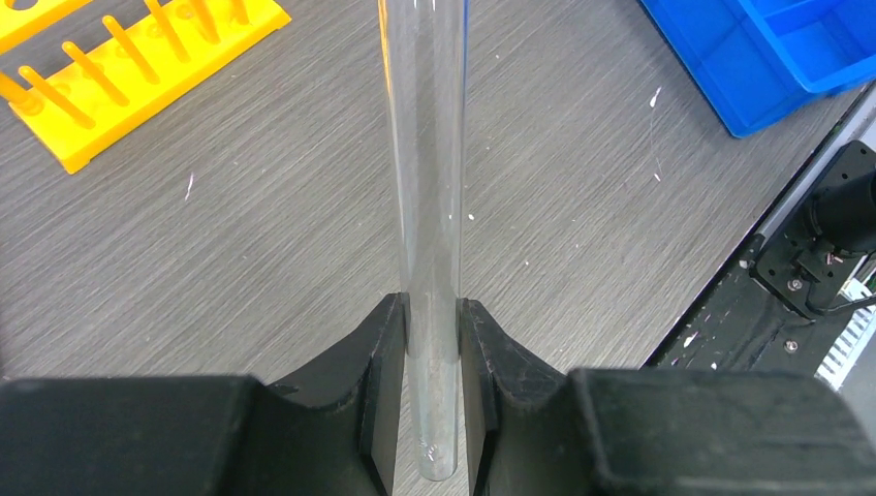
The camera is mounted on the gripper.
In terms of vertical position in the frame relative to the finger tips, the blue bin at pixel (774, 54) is further up.
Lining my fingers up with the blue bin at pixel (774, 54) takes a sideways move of 29 cm right.
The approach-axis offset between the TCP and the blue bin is 28 cm.
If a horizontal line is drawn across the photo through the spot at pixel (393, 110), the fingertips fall below it.
